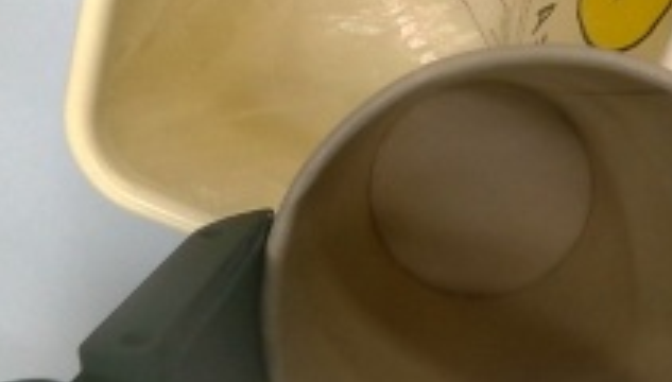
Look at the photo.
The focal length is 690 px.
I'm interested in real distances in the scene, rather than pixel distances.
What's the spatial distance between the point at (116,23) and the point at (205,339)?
15.3 cm
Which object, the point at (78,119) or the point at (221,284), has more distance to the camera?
the point at (78,119)
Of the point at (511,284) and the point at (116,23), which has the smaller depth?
the point at (511,284)
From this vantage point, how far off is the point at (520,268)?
16.6 cm
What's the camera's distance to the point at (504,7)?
30.3 cm
